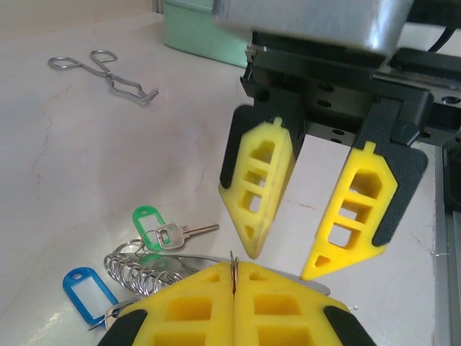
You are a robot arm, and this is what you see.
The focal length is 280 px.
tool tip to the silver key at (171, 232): 149mm
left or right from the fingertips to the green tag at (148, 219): Left
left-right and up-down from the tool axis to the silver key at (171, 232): 51mm to the left / 73mm down
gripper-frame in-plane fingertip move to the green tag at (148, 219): 73mm to the left / 69mm down
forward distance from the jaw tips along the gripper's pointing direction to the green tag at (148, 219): 131mm
